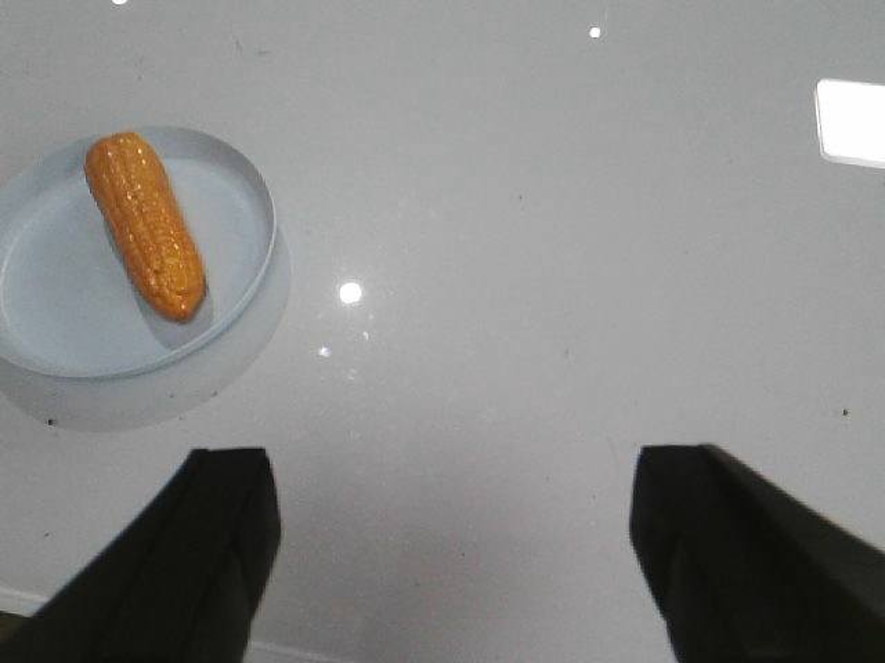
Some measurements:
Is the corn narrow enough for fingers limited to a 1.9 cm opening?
Nope.
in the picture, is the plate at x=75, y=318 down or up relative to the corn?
Down.
